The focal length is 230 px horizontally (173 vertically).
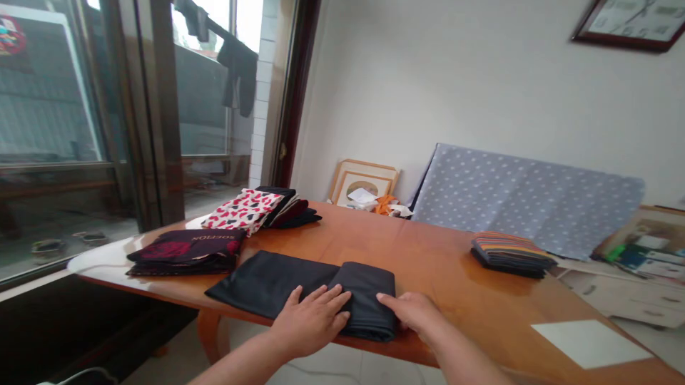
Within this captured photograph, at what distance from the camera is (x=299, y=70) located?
4.721ft

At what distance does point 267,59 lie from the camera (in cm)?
146.3

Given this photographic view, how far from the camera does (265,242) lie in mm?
651

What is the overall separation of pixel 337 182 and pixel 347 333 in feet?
5.130

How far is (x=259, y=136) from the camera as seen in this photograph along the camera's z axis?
1654 millimetres

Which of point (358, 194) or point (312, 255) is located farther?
point (358, 194)

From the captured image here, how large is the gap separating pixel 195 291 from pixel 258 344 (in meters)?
0.223

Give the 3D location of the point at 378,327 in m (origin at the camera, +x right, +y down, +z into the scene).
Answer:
(0.059, 0.293, 0.339)

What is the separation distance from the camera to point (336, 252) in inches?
24.63

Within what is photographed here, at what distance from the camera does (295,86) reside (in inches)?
57.57

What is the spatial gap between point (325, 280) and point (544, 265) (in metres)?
0.658

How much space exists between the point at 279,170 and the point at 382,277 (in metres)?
1.375

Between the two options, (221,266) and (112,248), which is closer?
(221,266)

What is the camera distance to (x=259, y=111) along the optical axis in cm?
155.5

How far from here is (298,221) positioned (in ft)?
2.672

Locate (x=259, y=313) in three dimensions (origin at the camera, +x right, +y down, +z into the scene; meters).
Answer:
(-0.141, 0.272, 0.365)

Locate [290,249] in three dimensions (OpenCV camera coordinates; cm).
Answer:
(-14.2, 20.8, 61.0)

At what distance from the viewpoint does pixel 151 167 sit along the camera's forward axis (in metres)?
0.818

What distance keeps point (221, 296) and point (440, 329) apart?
0.365 meters

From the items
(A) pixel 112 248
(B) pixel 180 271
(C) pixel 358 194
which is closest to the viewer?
(B) pixel 180 271

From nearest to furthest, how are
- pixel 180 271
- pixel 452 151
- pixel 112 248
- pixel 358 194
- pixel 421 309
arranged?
pixel 421 309
pixel 180 271
pixel 112 248
pixel 452 151
pixel 358 194

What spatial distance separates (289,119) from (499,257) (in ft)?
4.856
